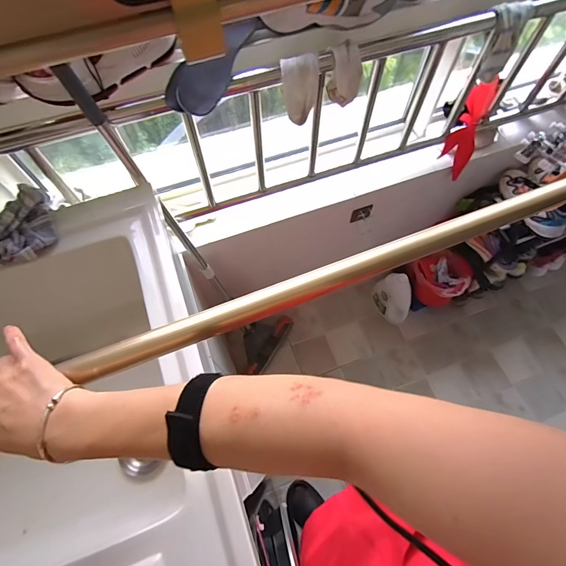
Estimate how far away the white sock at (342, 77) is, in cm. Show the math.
Opposite edges: (350, 41), (339, 105)
Physical span ≈ 12.6 cm
Span in the image = √((350 − 339)² + (105 − 41)²) = 65 px
Focal length ≈ 350 px
Distance from the camera = focal length × physical span / span in the image = 350 × 12.6 / 65 = 67.8 cm
